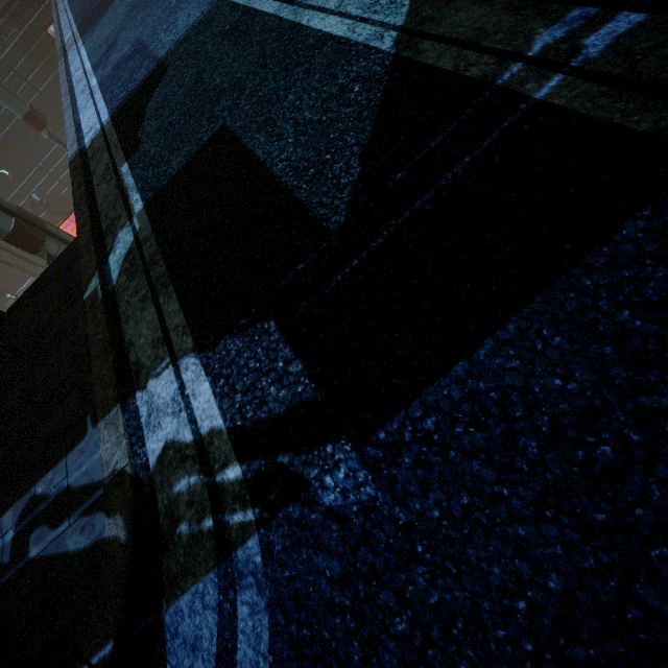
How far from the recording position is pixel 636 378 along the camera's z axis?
1.31 metres

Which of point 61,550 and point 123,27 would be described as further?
point 123,27

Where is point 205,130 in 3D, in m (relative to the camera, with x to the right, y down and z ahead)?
(-1.53, -2.41, 3.96)

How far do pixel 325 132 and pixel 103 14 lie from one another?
43.9 feet

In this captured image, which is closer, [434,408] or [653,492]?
[653,492]

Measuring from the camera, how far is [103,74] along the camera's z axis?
7.44 metres

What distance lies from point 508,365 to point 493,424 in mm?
278

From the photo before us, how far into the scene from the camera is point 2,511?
2986 millimetres

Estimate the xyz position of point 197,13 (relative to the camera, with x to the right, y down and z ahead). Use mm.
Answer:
(-2390, -5630, 5859)

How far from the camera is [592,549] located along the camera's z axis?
3.92 feet

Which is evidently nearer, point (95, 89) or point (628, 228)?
point (628, 228)

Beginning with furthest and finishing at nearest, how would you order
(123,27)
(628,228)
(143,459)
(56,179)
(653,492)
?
(56,179) > (123,27) > (143,459) > (628,228) > (653,492)

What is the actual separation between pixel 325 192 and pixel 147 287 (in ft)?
6.50

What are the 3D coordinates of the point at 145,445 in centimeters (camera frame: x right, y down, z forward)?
(-141, 83, 250)

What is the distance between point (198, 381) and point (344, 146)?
2.14 metres

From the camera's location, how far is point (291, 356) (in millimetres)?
2135

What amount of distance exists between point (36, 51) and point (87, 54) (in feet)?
104

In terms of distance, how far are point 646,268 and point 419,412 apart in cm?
116

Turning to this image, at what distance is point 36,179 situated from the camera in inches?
1347

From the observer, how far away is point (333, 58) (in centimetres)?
322

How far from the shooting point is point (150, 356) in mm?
2822

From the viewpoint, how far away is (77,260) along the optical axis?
429cm

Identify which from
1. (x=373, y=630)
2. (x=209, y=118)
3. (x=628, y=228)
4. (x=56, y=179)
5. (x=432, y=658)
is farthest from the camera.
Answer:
(x=56, y=179)
